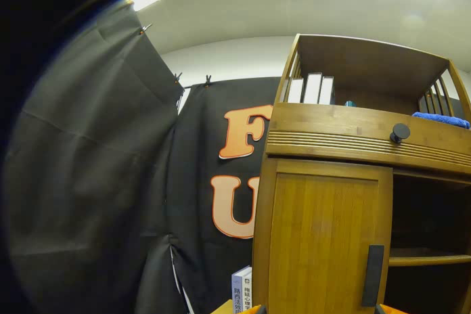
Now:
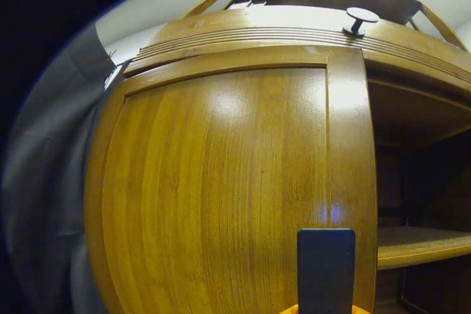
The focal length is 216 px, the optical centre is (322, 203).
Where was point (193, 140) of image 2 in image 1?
[327, 205]
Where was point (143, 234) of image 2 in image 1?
[300, 241]
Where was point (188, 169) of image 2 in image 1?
[326, 217]
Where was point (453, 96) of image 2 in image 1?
[446, 174]
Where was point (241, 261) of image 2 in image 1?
[345, 253]
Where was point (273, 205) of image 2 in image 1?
[359, 232]
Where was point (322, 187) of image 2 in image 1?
[377, 226]
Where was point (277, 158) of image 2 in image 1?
[361, 215]
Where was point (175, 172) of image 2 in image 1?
[319, 217]
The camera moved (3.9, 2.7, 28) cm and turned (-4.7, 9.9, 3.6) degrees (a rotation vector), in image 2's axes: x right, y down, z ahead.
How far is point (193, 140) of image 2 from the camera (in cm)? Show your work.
Match in image 1: (327, 205)
Lens distortion: too large to triangulate
Estimated depth ≈ 14.5 cm
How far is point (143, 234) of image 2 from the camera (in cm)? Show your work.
Match in image 1: (300, 241)
Lens distortion: too large to triangulate
Estimated depth ≈ 13.4 cm
